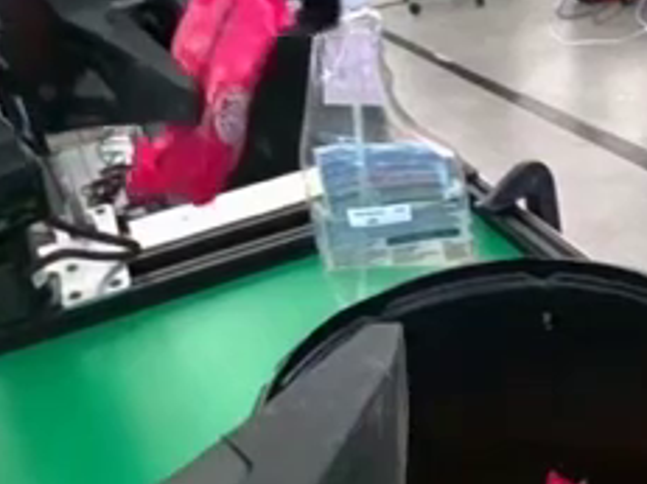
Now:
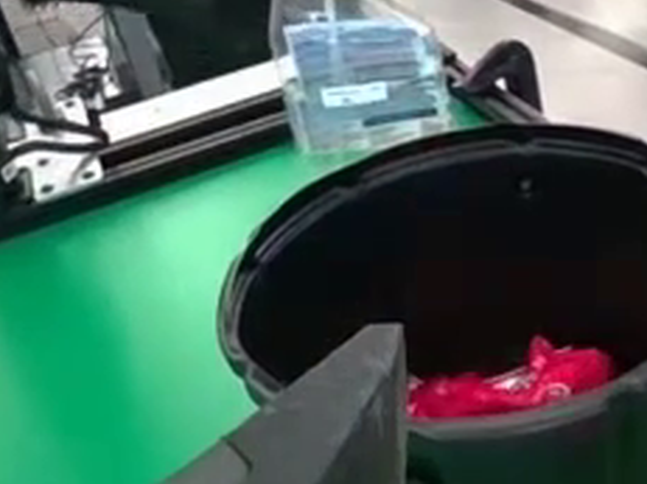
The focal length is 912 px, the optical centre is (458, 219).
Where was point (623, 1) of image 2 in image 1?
[639, 110]
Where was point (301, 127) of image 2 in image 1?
[325, 244]
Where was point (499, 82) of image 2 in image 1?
[520, 202]
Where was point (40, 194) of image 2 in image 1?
[68, 300]
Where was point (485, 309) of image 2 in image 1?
[505, 437]
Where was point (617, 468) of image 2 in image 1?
out of view
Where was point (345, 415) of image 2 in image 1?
on the gripper
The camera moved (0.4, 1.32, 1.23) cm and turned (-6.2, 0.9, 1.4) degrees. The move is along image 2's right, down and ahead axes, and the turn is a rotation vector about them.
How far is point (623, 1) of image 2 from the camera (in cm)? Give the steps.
Same point in image 1: (639, 110)
Lens distortion: small
Corrected for the turn = (639, 110) rotated by (6.2, -0.9, -1.4) degrees = (624, 4)
Shift in y = 4 - 1 = 3 px, too small to triangulate
Estimated depth ≈ 319.9 cm
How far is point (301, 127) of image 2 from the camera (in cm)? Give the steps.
Same point in image 1: (325, 244)
Lens distortion: small
Corrected for the turn = (325, 244) rotated by (6.2, -0.9, -1.4) degrees = (309, 149)
Shift in y = 149 - 127 = 22 px
Pixels from centre = 149 - 219 = -70 px
Depth = (focal length × move down - pixels from centre × move ahead) / shift = (912 × 1.32 - (-70) × 1.23) / 22 = (1203.84 - (-86.1)) / 22 = 1289.94 / 22 = 58.6 cm
